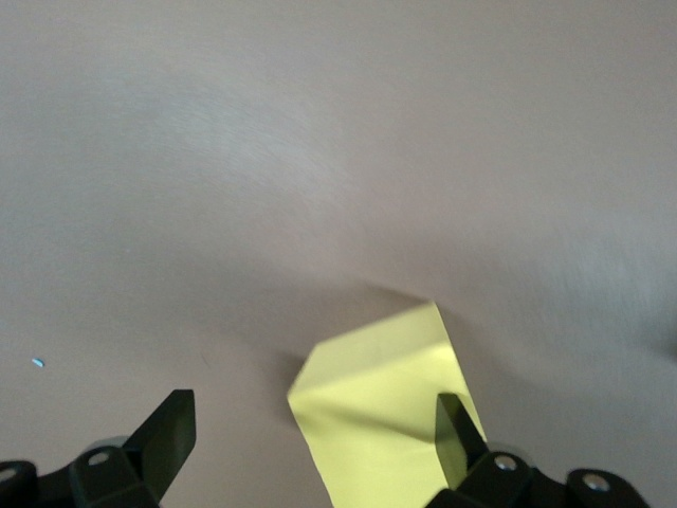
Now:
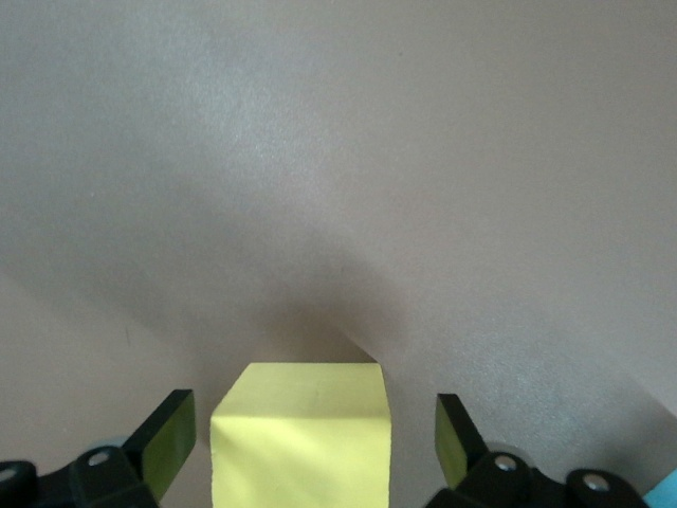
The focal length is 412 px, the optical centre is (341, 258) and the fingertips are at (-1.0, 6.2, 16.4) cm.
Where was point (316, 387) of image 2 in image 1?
[376, 342]
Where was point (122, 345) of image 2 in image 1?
[203, 369]
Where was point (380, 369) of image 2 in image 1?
[435, 305]
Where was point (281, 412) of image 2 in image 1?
[347, 374]
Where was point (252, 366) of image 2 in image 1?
[318, 346]
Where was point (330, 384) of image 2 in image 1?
[388, 335]
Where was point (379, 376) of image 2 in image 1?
[434, 311]
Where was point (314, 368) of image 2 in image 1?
[373, 327]
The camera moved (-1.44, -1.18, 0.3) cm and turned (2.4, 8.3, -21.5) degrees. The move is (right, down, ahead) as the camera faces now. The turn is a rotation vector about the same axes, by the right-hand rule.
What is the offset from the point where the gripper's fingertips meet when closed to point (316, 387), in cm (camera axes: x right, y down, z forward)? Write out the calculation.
Match in image 1: (376, 342)
Lens distortion: small
With the camera's turn undone = (376, 342) rotated by (-2.4, -8.3, 21.5) degrees = (281, 356)
Shift in x = 281 - 316 = -35 px
Pixels from centre = 281 - 341 = -60 px
Depth = (focal length * move right - pixels from centre * move ahead) / shift = (412 * (-1.44) - (-60) * 0.3) / (-35) = (-593.28 - (-18)) / (-35) = -575.28 / (-35) = 16.4 cm
Right of the camera = (x - centre x) * depth / focal length = (316 - 341) * 16.4 / 412 = -1.0 cm
Down from the camera = (y - centre y) * depth / focal length = (387 - 258) * 16.4 / 412 = 5.1 cm
From the fingertips = (right, down, depth) - fingertips = (-1.0, 5.1, 16.4) - (-1.0, 6.2, 16.4) = (0.0, -1.1, 0.0) cm
Between the fingers? maybe
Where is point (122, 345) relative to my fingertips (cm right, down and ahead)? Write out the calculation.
Match in image 1: (203, 369)
Lens distortion: small, but there's too little parallax to triangulate reliably
Depth by eye ~ 20.3 cm
Right of the camera = (x - centre x) * depth / focal length = (122 - 341) * 20.3 / 412 = -10.8 cm
Down from the camera = (y - centre y) * depth / focal length = (345 - 258) * 20.3 / 412 = 4.3 cm
From the fingertips = (right, down, depth) - fingertips = (-10.8, 4.3, 20.3) - (-1.0, 6.2, 16.4) = (-9.8, -1.9, 3.9) cm
Between the fingers? no
